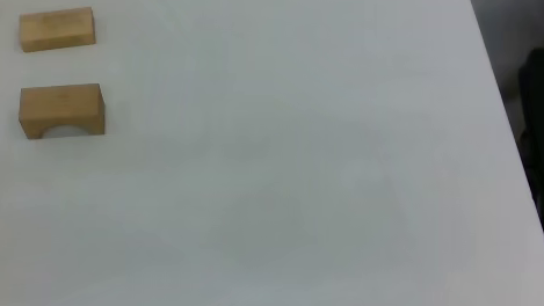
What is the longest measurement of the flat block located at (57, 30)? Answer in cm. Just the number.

6.3

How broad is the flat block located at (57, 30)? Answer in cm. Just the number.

3.3

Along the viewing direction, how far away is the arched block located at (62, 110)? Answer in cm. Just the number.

53.5

